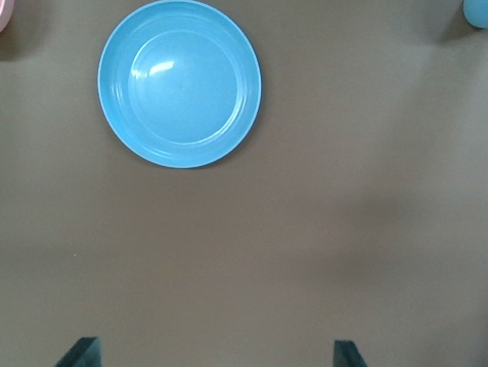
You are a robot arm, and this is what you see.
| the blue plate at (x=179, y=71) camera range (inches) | 20 |
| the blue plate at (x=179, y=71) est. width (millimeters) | 200 |
